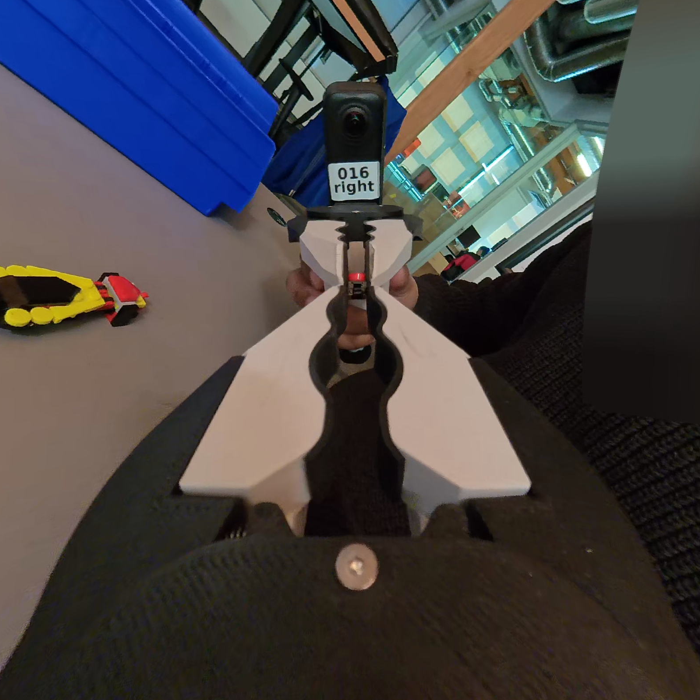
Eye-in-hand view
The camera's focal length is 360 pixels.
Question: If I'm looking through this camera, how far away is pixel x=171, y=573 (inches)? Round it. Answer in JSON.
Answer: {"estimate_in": 2}

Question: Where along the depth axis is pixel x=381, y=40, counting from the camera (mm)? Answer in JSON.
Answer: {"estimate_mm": 1238}

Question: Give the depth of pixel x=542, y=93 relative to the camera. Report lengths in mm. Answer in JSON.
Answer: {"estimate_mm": 3462}

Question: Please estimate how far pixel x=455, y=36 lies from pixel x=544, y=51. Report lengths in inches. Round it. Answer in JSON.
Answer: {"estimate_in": 75}

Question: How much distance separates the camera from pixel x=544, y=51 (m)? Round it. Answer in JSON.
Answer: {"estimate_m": 2.97}

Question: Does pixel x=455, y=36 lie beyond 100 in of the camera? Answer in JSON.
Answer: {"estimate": true}

